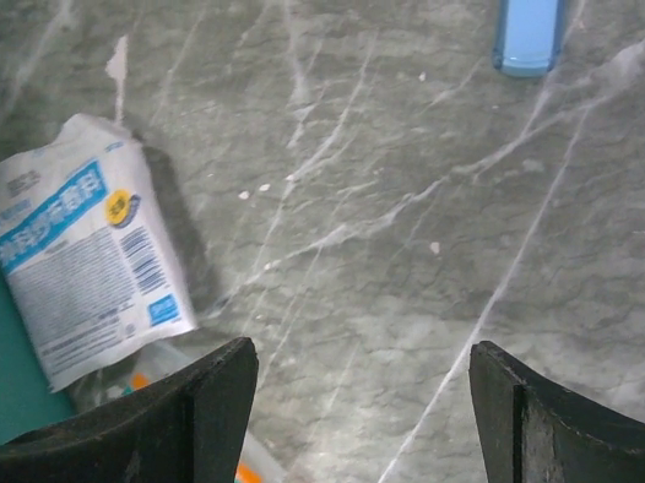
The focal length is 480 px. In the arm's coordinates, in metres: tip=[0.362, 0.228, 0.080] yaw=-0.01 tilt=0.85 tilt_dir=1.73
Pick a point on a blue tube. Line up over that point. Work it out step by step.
Blue tube: at (531, 25)
Where the gripper would land: (401, 320)
Error right in the image ≈ 0.053 m
Error up in the image ≈ 0.122 m
Image right, in the arm's axes = (cos(yaw), sin(yaw)) = (cos(-0.01), sin(-0.01)) = (1.000, -0.010)
Image up, in the arm's axes = (-sin(yaw), cos(yaw)) = (0.010, 1.000)
Move = error right · image right + error up · image up = 0.053 · (1.000, -0.010) + 0.122 · (0.010, 1.000) = (0.054, 0.121) m
Target = tip + move = (0.362, 0.228) + (0.054, 0.121) = (0.416, 0.349) m
Length of the move = √(0.054² + 0.121²) = 0.133 m
Lined up before moving (within 0.02 m)? 0.133 ≥ 0.02, so no
